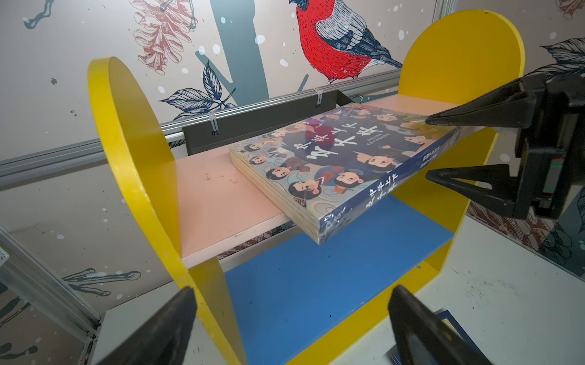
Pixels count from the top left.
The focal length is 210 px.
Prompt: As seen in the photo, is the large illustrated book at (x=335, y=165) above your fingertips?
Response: yes

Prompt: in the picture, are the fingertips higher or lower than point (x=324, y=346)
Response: higher

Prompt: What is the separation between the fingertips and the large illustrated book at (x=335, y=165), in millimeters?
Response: 127

